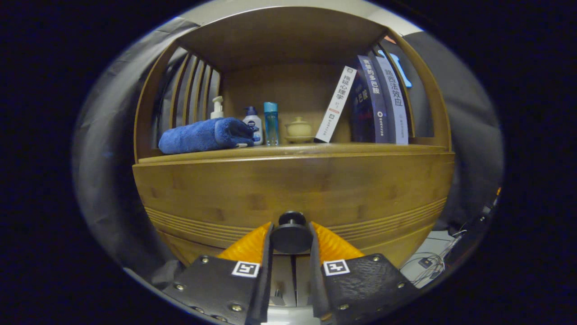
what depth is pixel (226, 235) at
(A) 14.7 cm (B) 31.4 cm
(A)
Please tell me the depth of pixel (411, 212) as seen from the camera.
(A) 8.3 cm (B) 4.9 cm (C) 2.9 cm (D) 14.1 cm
(D)
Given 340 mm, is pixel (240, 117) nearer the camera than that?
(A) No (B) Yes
(A)
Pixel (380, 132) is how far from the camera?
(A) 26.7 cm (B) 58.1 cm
(A)
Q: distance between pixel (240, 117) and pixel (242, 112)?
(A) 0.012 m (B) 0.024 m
(B)
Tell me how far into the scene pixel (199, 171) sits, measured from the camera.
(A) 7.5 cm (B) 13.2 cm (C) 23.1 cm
(B)
